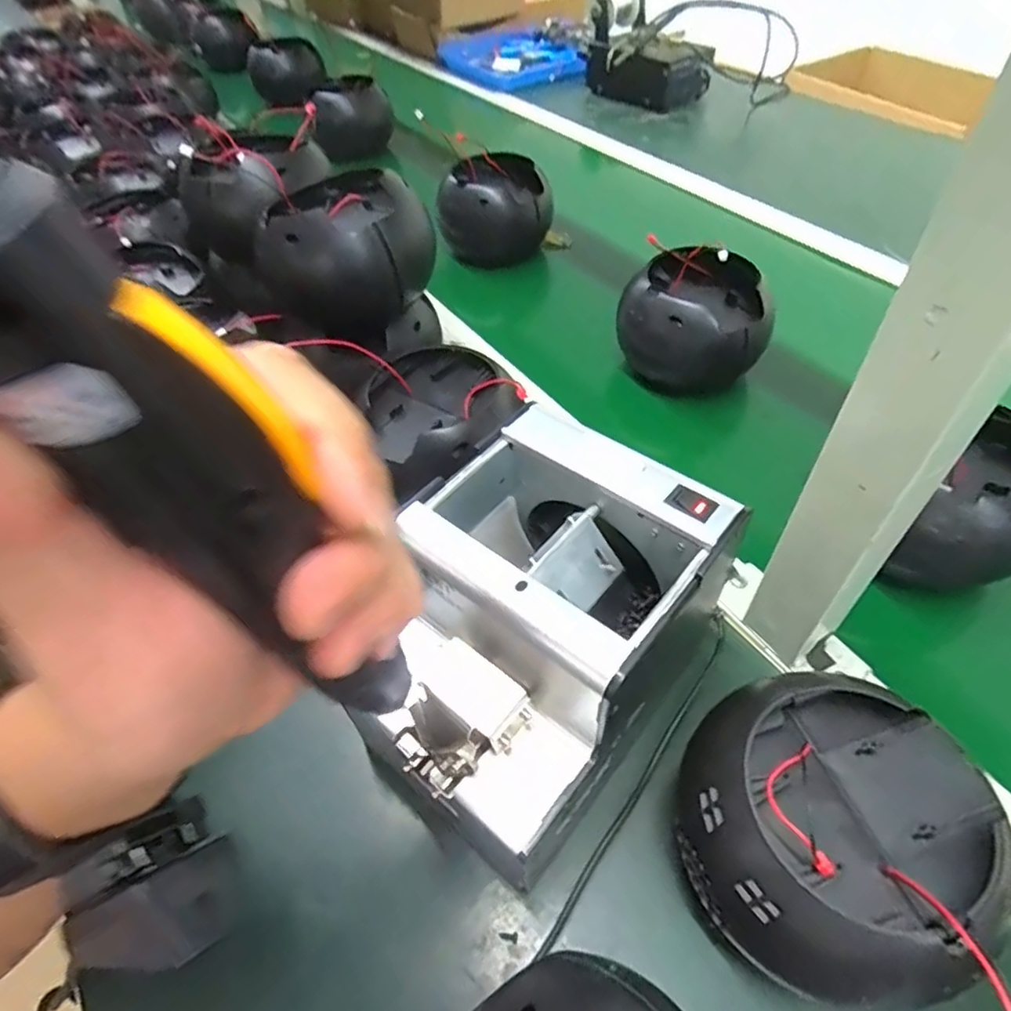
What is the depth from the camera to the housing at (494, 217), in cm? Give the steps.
Opposite edges: (436, 211), (553, 211)
Actual span across the line of sight ≈ 13.7 cm
Span in the image = 553 − 436 = 117 px
Focal length ≈ 620 px
Distance from the camera = focal length × actual span ÷ span in the image = 620 × 13.7 ÷ 117 = 72.6 cm
